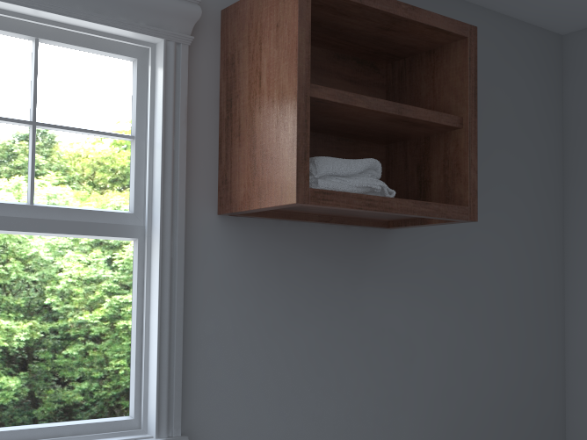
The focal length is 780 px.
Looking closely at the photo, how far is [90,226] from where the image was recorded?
194cm

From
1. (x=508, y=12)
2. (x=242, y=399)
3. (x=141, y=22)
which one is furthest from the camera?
(x=508, y=12)

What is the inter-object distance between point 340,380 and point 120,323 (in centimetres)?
1204

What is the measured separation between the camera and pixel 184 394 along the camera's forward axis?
6.62ft

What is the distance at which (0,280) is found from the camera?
13.4 meters

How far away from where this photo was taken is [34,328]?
13.4 meters

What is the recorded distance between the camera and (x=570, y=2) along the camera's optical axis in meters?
2.80

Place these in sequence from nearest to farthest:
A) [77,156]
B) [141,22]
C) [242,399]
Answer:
1. [141,22]
2. [242,399]
3. [77,156]

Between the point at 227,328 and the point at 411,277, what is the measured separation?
72cm

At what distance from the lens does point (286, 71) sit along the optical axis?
1.90 meters

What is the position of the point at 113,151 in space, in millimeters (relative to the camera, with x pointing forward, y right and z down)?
(14759, -3379, -1284)

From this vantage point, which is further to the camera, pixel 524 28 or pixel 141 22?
pixel 524 28

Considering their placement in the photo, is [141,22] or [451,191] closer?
[141,22]

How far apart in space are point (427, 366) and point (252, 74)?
115 cm

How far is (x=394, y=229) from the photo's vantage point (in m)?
2.51

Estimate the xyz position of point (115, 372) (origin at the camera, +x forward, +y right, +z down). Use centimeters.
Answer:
(1360, -312, 268)

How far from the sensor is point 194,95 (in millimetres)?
2103

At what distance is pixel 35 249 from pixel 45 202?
0.91 meters

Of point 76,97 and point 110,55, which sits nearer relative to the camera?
point 110,55

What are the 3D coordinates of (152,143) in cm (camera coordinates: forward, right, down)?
(205, -37, -20)

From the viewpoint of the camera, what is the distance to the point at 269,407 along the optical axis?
7.12 ft

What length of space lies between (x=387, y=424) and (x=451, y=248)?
0.65 metres

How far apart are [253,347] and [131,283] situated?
12.3 m
